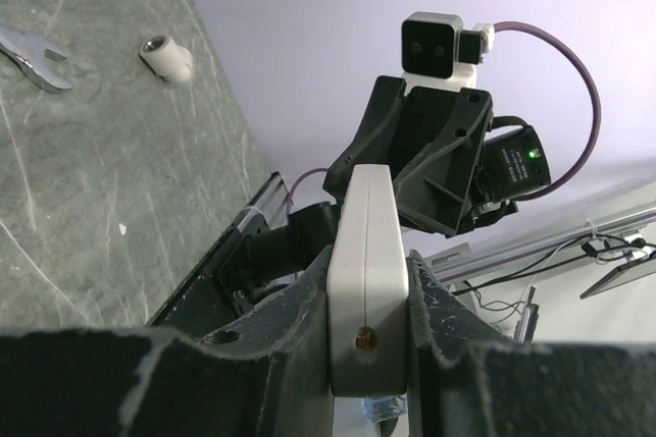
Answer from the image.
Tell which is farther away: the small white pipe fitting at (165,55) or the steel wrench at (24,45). The small white pipe fitting
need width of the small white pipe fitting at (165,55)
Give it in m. Approximately 0.038 meters
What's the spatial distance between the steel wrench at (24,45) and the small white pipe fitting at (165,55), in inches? Approximately 6.8 inches
